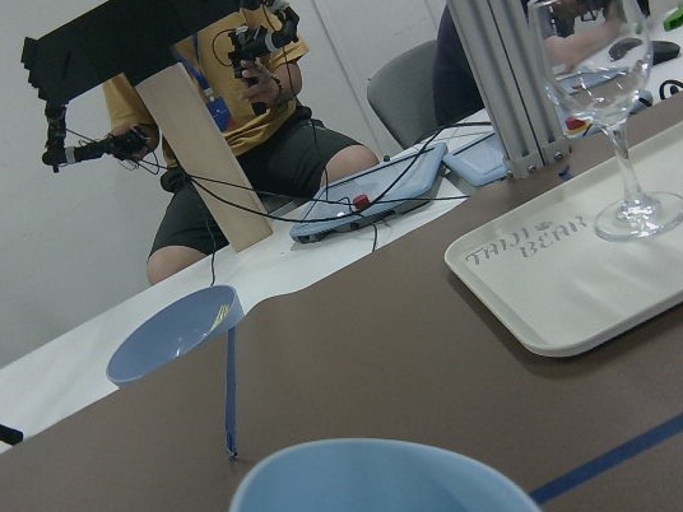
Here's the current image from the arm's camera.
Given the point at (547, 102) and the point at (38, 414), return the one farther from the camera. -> point at (38, 414)
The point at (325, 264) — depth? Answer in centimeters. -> 100
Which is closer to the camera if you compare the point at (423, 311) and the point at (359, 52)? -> point at (423, 311)
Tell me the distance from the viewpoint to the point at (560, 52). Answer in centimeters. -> 43
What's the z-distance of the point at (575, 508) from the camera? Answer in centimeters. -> 30
